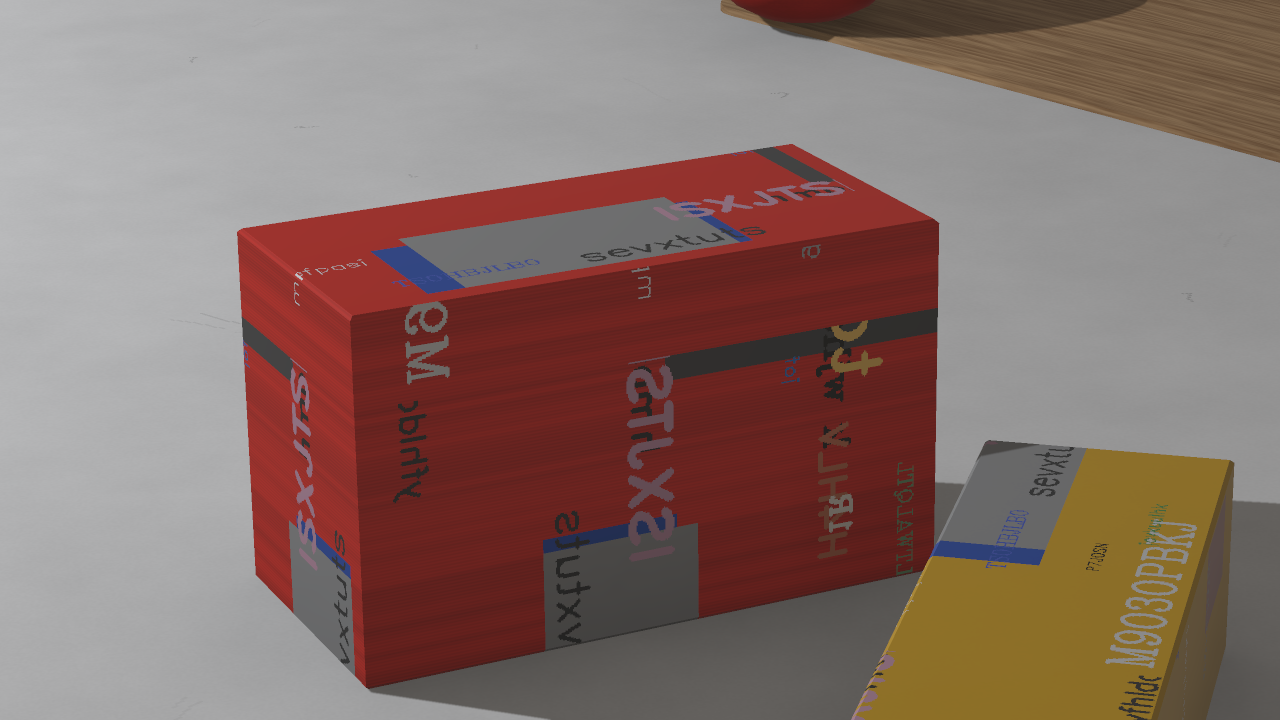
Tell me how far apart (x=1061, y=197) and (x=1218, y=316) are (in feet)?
0.333

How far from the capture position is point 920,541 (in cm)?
71.6

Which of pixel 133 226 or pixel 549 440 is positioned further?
pixel 133 226

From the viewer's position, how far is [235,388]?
0.825 metres

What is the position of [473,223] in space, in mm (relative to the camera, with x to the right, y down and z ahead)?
(-33, -27, 696)

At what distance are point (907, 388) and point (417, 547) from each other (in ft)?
0.347

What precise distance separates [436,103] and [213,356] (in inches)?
8.71

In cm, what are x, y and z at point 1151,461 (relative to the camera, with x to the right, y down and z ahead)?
(9.6, 1.9, 66.8)

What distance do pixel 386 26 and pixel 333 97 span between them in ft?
0.273

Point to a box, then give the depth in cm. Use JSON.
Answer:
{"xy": [588, 406], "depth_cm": 67.2}

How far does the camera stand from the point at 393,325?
25.55 inches

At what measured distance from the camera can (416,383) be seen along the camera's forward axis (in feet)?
2.148

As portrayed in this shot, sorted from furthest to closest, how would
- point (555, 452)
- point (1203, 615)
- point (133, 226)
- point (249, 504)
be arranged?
1. point (133, 226)
2. point (249, 504)
3. point (555, 452)
4. point (1203, 615)

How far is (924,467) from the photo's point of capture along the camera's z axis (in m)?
0.711

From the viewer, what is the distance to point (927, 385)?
0.705 metres

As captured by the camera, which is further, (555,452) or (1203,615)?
(555,452)

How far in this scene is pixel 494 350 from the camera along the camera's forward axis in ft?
2.165

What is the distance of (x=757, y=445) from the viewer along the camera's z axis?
692 mm
